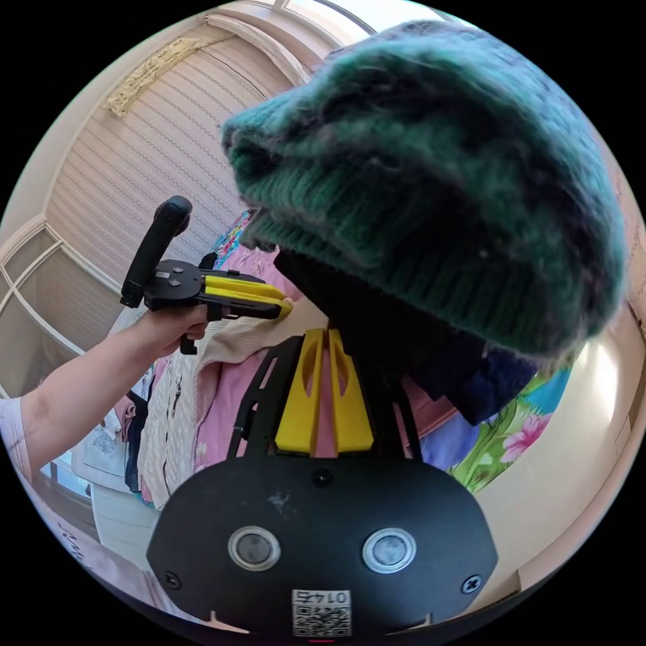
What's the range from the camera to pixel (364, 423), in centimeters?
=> roughly 6.5 centimeters
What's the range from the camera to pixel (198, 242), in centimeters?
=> roughly 198.4 centimeters
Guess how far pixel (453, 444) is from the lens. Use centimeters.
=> roughly 16.3 centimeters
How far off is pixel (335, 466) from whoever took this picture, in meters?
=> roughly 0.047 meters
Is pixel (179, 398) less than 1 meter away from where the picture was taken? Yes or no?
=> yes
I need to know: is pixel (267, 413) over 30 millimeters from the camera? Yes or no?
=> yes
